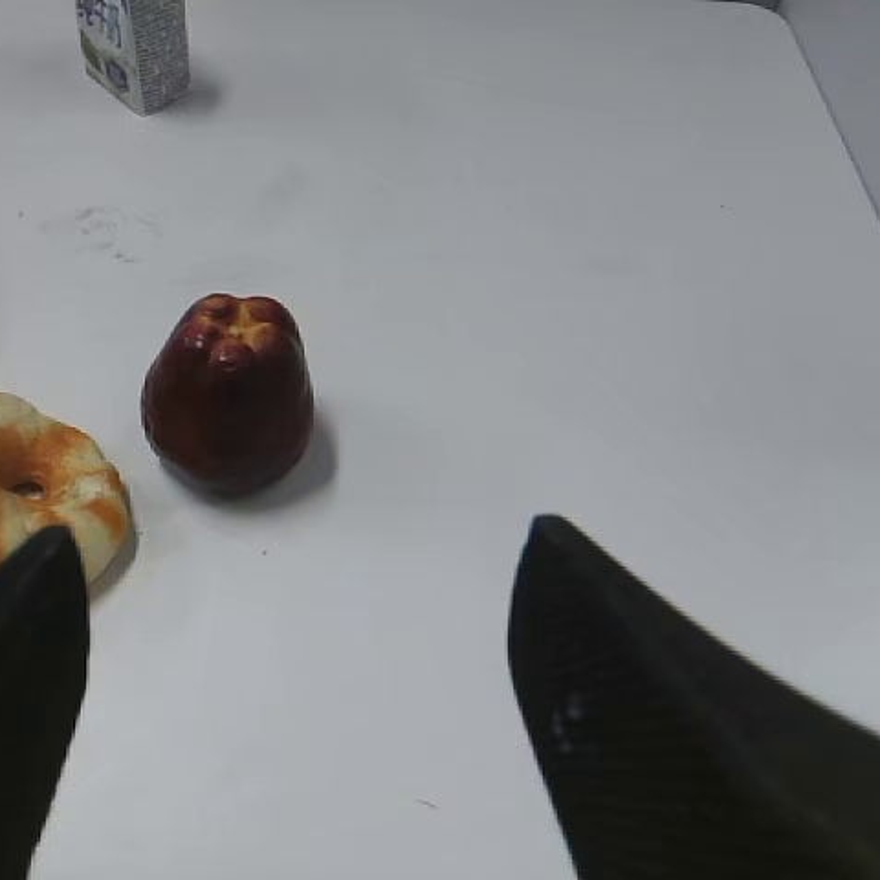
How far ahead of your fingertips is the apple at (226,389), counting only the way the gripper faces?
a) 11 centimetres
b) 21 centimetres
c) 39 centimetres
b
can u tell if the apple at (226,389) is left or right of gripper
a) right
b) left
b
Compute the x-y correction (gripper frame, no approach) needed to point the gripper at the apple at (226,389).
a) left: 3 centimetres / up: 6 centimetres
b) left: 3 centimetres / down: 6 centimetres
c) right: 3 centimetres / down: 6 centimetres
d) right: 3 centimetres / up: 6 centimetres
b
